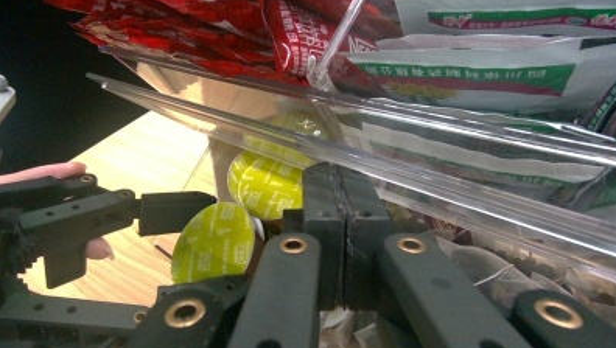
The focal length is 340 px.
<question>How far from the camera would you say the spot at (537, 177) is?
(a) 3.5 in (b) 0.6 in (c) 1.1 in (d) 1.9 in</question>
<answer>(a)</answer>
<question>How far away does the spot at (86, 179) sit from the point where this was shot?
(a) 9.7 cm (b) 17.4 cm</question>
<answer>(b)</answer>
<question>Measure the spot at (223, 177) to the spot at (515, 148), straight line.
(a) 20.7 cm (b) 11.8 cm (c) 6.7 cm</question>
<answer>(a)</answer>
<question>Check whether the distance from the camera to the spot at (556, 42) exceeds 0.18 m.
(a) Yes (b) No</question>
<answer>(b)</answer>
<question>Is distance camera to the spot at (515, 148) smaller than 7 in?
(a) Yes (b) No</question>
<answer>(a)</answer>
